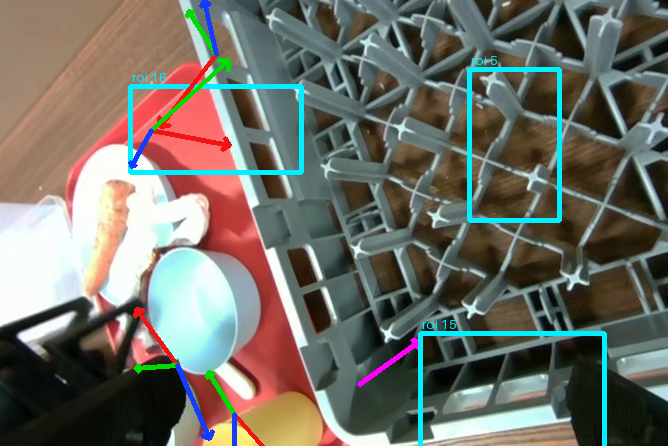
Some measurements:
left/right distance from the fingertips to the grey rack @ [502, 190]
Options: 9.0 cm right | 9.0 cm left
9.0 cm right
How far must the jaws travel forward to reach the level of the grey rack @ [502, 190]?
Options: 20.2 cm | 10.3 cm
20.2 cm
